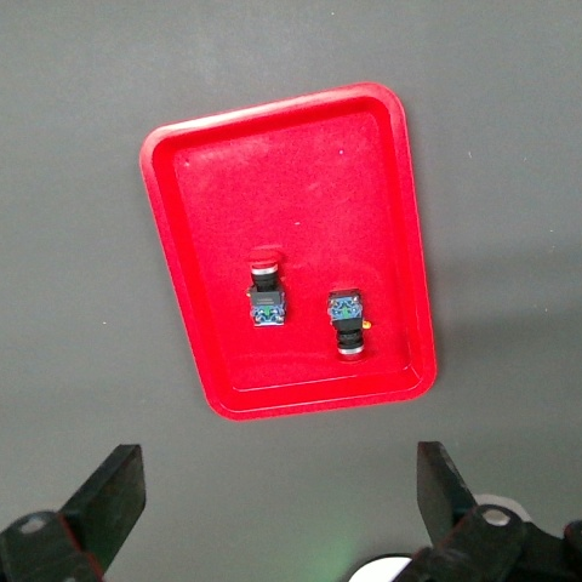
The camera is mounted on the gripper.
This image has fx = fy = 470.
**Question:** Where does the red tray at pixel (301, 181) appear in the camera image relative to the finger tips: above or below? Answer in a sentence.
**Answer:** In the camera image, the red tray at pixel (301, 181) is above the finger tips.

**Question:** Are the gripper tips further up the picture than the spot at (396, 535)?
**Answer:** Yes.

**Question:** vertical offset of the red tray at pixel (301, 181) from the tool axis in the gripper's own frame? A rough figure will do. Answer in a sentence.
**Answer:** The gripper should go 0.15 metres up.

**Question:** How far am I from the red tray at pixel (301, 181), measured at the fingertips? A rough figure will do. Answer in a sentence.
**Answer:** The red tray is 0.37 metres away.

